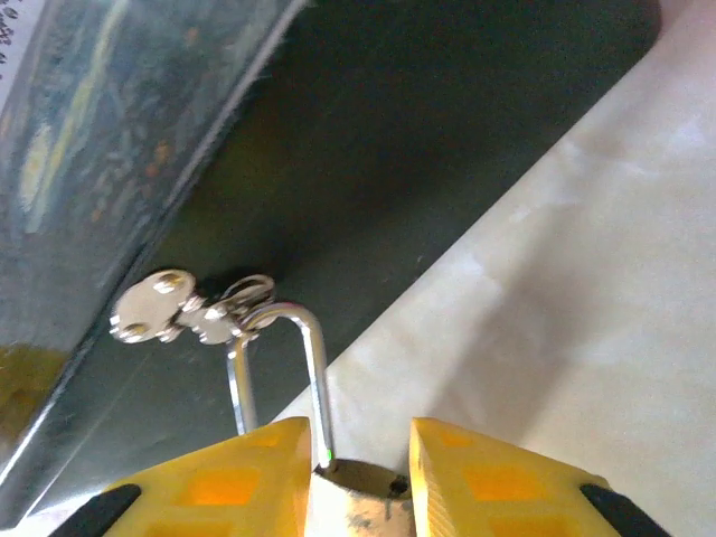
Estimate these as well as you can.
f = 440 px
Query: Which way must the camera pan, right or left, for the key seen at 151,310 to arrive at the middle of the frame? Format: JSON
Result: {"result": "left"}
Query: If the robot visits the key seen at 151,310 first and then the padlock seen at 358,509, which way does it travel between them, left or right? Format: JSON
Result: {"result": "right"}
